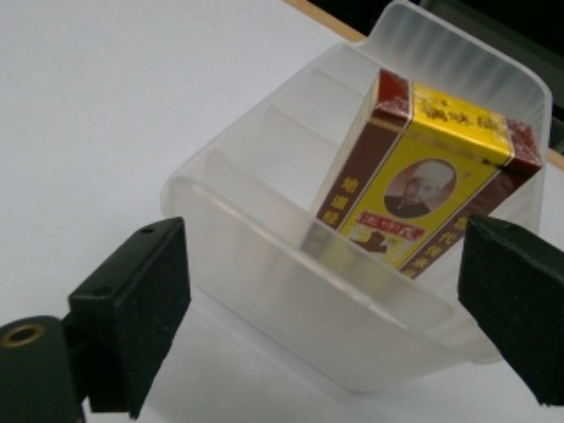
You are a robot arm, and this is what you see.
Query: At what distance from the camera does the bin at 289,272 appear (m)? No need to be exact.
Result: approximately 0.13 m
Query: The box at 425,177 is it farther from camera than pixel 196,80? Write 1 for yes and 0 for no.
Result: 0
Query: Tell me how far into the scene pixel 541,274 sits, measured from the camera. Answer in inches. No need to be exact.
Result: approximately 3 in
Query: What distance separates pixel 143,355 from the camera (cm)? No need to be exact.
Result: approximately 7 cm
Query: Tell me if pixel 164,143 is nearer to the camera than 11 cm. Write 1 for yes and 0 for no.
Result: 0
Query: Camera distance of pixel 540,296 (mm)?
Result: approximately 69 mm
